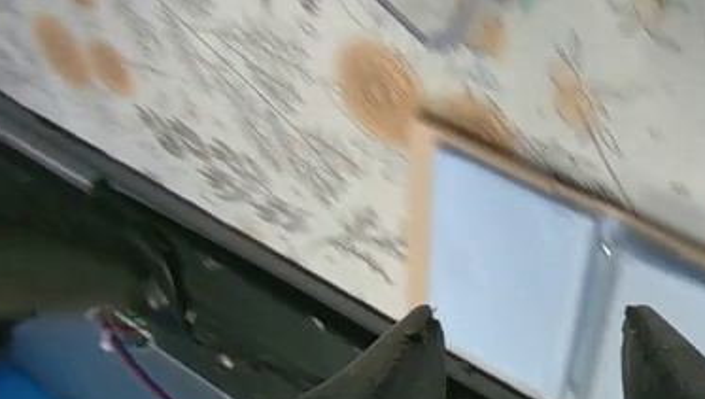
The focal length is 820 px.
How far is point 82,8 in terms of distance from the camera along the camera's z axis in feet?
1.336

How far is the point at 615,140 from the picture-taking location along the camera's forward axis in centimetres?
23.0

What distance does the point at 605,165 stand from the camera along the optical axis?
237 mm

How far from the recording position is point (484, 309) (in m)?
0.312

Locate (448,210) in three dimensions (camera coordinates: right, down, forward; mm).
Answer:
(35, 4, 296)

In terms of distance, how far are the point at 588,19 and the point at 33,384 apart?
755mm

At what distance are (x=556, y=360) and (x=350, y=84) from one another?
12.7 cm

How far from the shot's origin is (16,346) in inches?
32.76

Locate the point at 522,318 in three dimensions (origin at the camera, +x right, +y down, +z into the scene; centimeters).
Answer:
(6.3, 4.4, 29.9)

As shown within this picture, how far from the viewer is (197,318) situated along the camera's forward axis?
1.640 feet

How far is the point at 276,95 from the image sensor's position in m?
0.336

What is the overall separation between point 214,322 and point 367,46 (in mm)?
249

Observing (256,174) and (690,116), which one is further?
(256,174)

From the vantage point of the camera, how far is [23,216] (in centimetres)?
12.5

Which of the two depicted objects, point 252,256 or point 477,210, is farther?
point 252,256

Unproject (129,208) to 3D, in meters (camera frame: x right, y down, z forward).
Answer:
(-0.117, 0.006, 0.482)

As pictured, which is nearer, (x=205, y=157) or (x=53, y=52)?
(x=205, y=157)

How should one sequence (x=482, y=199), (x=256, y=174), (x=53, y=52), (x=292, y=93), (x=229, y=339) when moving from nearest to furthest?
(x=482, y=199) → (x=292, y=93) → (x=256, y=174) → (x=53, y=52) → (x=229, y=339)

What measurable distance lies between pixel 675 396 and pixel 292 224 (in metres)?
0.296

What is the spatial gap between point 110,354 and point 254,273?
26.5 centimetres

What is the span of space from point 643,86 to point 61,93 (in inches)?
13.47

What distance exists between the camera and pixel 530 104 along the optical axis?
0.807 ft

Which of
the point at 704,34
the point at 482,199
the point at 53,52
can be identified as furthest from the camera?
the point at 53,52
